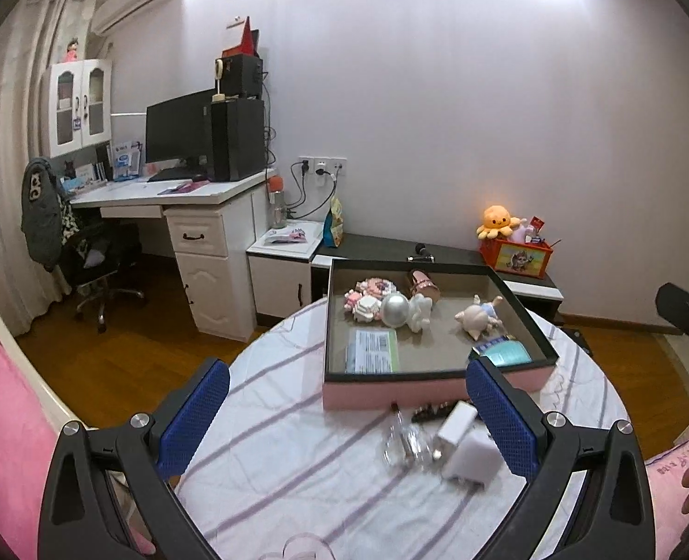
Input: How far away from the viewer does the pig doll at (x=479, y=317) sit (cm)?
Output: 36.6 centimeters
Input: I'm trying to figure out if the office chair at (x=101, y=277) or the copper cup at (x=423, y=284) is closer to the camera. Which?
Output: the copper cup
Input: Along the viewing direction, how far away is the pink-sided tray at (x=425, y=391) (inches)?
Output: 10.7 inches
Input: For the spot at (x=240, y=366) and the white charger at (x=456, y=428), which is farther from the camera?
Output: the spot at (x=240, y=366)
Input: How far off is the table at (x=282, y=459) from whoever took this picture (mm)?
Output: 226 millimeters
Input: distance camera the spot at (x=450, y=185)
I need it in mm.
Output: 1276 millimeters
